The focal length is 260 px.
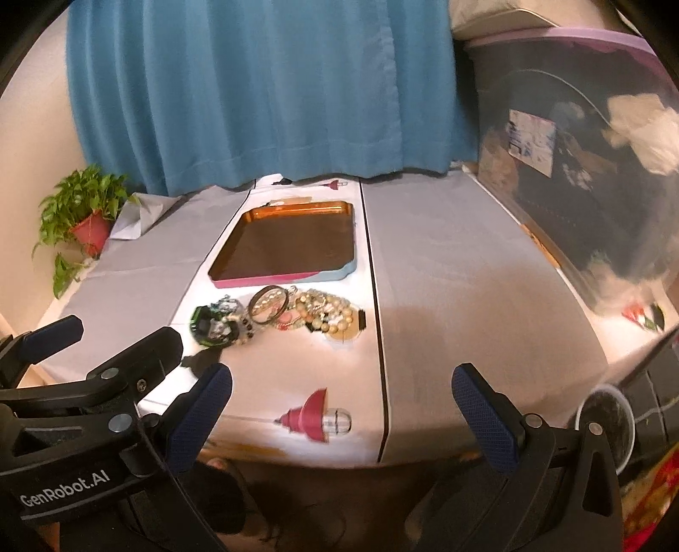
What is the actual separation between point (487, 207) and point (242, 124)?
0.682 meters

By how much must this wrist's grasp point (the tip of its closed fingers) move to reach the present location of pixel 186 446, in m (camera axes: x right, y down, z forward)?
(-0.050, 0.015, -0.068)

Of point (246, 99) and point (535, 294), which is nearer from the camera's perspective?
point (535, 294)

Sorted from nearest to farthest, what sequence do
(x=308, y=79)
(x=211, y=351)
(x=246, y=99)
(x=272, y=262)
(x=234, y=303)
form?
(x=211, y=351) < (x=234, y=303) < (x=272, y=262) < (x=308, y=79) < (x=246, y=99)

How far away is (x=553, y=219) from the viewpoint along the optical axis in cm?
35.8

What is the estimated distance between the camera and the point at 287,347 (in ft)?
1.004

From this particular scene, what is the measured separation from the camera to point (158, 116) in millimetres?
503

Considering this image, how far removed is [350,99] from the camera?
512 mm

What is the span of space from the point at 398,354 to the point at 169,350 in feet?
0.803

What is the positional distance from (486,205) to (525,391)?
1.482 ft

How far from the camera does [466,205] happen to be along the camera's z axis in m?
0.534

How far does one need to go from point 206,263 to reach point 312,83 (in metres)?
0.497

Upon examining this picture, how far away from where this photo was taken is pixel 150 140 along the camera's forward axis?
565 millimetres

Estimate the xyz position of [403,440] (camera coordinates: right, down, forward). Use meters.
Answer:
(0.065, 0.159, 0.234)

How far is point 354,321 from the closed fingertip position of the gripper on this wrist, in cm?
20.0

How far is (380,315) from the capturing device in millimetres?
331

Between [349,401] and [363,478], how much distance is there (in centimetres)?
52.8

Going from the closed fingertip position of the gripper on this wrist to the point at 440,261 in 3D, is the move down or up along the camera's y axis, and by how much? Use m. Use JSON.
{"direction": "up", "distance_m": 0.078}

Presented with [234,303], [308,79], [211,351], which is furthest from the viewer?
[308,79]

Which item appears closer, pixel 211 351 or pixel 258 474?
pixel 211 351

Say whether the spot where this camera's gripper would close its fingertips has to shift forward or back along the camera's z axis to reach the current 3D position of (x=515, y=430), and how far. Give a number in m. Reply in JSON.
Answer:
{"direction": "back", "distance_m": 0.067}

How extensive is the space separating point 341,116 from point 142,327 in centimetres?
63.0

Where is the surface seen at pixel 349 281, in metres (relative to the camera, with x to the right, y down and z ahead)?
(0.013, -0.008, 0.382)

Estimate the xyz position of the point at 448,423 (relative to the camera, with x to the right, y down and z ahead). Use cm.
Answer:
(10.9, 13.9, 22.3)

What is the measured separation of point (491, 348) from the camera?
27.4 cm

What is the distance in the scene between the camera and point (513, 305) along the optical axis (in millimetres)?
315
